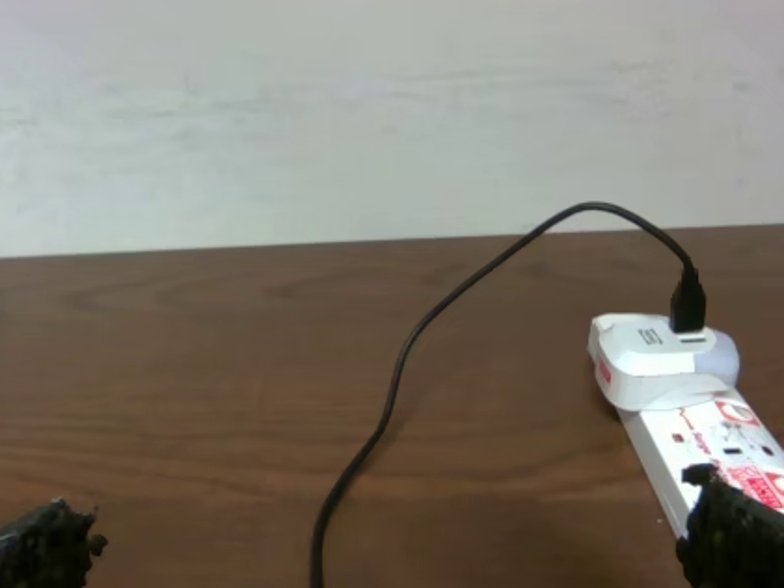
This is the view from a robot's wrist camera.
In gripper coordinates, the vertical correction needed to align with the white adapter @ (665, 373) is 8.2 cm down.
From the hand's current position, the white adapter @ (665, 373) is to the right.
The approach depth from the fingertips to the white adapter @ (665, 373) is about 21.1 cm.
